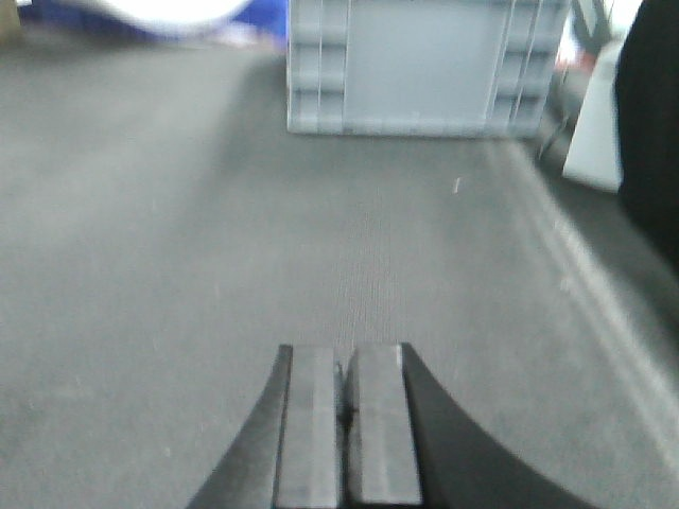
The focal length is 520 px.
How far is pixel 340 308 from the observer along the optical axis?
443 mm

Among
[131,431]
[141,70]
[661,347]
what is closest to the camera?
[131,431]

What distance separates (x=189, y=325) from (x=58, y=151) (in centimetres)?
42.4

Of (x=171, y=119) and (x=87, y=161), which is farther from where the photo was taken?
(x=171, y=119)

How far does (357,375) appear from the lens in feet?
0.345

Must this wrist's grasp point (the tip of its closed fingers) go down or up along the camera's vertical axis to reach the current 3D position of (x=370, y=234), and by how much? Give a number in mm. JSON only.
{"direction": "up", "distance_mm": 32}

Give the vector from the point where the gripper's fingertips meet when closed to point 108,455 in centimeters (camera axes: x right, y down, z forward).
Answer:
(-13.6, 9.9, 19.1)

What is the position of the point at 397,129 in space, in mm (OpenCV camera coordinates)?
(89, -165, 807)

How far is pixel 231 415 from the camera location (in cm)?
34.1

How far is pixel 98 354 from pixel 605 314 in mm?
408

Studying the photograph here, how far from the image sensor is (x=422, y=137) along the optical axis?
31.40 inches

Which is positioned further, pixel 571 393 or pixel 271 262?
pixel 271 262

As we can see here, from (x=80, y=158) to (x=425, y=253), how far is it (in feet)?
1.535

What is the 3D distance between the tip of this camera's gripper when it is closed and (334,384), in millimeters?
21

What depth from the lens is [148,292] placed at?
450mm

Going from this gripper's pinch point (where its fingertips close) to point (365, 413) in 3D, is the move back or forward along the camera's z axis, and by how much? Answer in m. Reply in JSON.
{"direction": "back", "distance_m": 0.027}

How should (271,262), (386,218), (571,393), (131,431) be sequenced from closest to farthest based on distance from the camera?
(131,431) < (571,393) < (271,262) < (386,218)

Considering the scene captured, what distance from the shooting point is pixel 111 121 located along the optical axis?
80.7 centimetres

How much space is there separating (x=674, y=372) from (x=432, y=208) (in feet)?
0.955

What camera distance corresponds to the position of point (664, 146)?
0.402m

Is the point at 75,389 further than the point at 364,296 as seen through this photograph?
No

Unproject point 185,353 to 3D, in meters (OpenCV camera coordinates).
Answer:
(-0.113, 0.086, 0.387)

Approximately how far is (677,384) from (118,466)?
0.382m

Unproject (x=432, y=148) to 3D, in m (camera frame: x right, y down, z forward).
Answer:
(0.135, -0.128, 0.764)

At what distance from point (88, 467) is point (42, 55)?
3.430ft

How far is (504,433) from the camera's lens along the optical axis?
34.0cm

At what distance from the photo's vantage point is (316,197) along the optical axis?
0.622m
